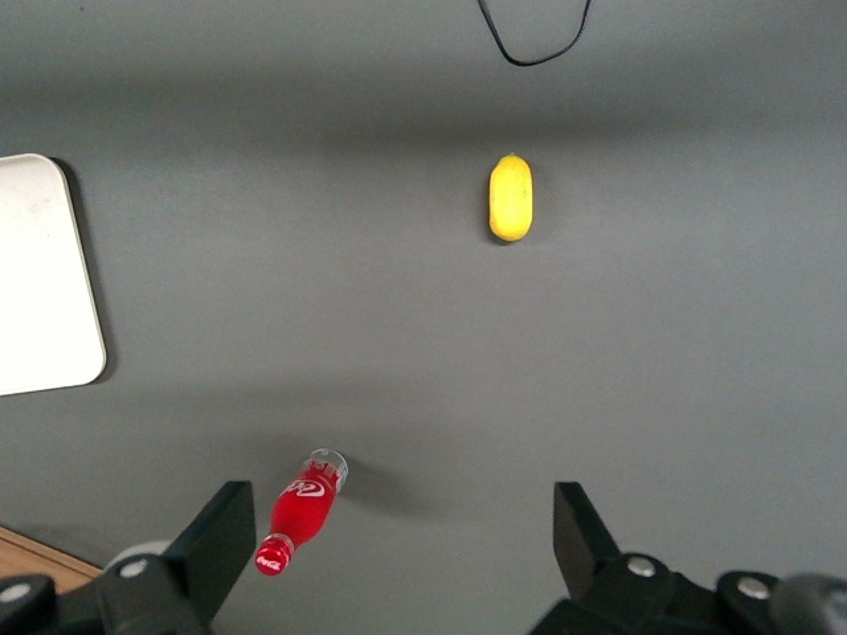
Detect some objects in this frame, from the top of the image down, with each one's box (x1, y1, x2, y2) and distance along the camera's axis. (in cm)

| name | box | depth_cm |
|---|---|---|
| yellow oblong object | [490, 153, 533, 242] | 50.6 |
| red soda bottle | [255, 448, 348, 575] | 48.8 |

